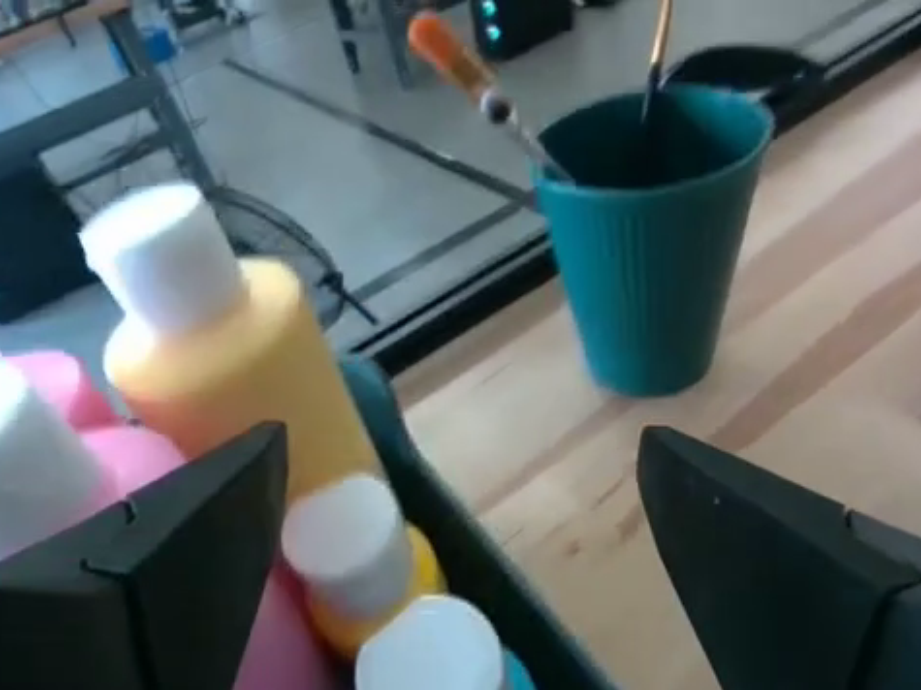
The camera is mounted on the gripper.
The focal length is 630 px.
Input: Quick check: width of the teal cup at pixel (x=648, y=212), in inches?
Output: 2.8in
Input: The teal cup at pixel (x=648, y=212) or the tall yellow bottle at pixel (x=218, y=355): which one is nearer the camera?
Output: the tall yellow bottle
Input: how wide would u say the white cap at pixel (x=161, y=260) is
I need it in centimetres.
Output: 2.6cm
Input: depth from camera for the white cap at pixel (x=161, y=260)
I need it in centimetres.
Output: 12.4cm
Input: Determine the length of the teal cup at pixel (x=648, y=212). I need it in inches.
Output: 4.7in
